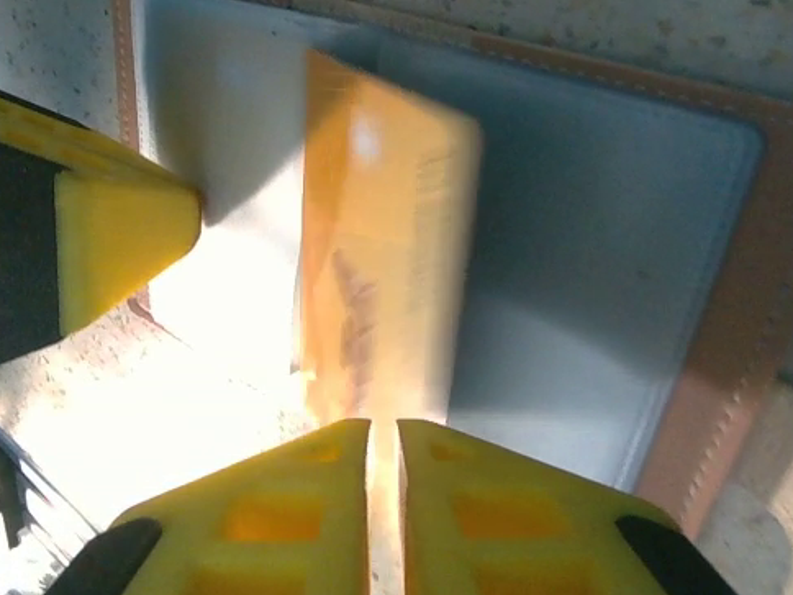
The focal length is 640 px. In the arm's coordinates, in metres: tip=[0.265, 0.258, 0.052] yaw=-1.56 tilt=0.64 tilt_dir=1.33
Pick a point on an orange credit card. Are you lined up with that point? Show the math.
Orange credit card: at (389, 223)
Where the gripper would land if lowered vertically: (492, 351)
Offset right in the image: about -0.016 m
Offset up in the image: about 0.024 m
Image right, in the arm's axes = (cos(yaw), sin(yaw)) = (cos(-1.56), sin(-1.56)) = (0.011, -1.000)
Image up, in the arm's axes = (-sin(yaw), cos(yaw)) = (1.000, 0.011)
Move = offset right * image right + offset up * image up = -0.016 * (0.011, -1.000) + 0.024 * (1.000, 0.011) = (0.024, 0.016) m
Goal = tip + move = (0.265, 0.258) + (0.024, 0.016) = (0.289, 0.274) m
Length of the move = sqrt(0.024^2 + 0.016^2) = 0.029 m
Lined up (within 0.02 m)? 0.029 >= 0.02, so no
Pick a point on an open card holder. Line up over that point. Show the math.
Open card holder: at (618, 240)
Where the gripper would land if lowered vertically: (492, 351)
Offset right in the image: about 0.020 m
Offset up in the image: about 0.026 m
Image right, in the arm's axes = (cos(yaw), sin(yaw)) = (cos(-1.56), sin(-1.56)) = (0.011, -1.000)
Image up, in the arm's axes = (-sin(yaw), cos(yaw)) = (1.000, 0.011)
Move = offset right * image right + offset up * image up = 0.020 * (0.011, -1.000) + 0.026 * (1.000, 0.011) = (0.026, -0.020) m
Goal = tip + move = (0.265, 0.258) + (0.026, -0.020) = (0.291, 0.238) m
Length of the move = sqrt(0.026^2 + (-0.020)^2) = 0.033 m
Lined up to begin with (within 0.02 m)? 0.033 >= 0.02, so no
